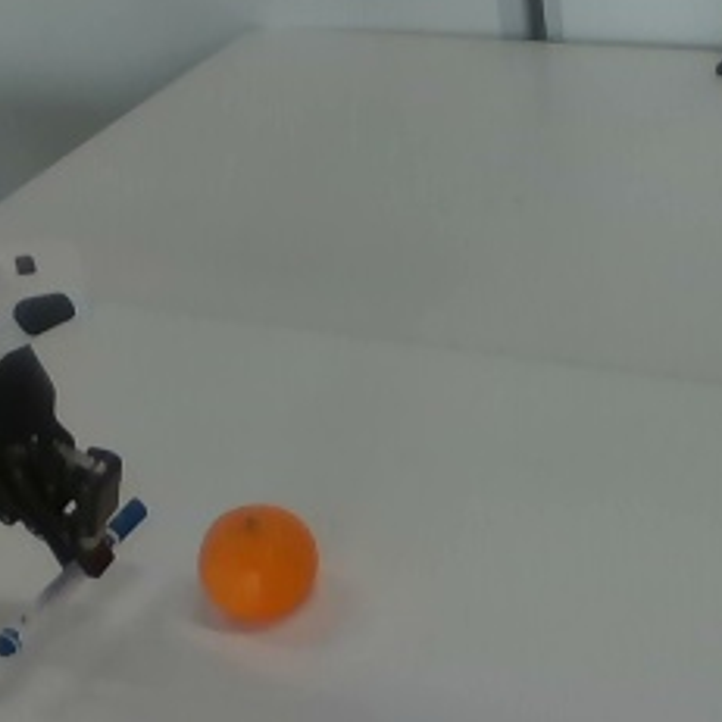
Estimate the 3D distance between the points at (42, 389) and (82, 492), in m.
0.066
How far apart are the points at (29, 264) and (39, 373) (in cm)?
7.0
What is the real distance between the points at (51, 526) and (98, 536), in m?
0.032
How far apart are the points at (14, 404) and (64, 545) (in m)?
0.139
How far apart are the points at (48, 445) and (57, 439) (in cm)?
1.1
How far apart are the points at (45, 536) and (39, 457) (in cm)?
8.3
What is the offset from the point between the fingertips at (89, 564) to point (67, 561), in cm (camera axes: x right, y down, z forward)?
-1.3, -0.2, -0.6
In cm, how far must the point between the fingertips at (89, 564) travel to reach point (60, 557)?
1.9
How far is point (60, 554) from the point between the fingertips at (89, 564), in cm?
2.0
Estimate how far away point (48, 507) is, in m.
1.152
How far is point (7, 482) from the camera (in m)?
1.158
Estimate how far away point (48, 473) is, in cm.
113.5
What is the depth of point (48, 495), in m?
1.149
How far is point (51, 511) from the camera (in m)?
1.153
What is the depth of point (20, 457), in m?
1.135
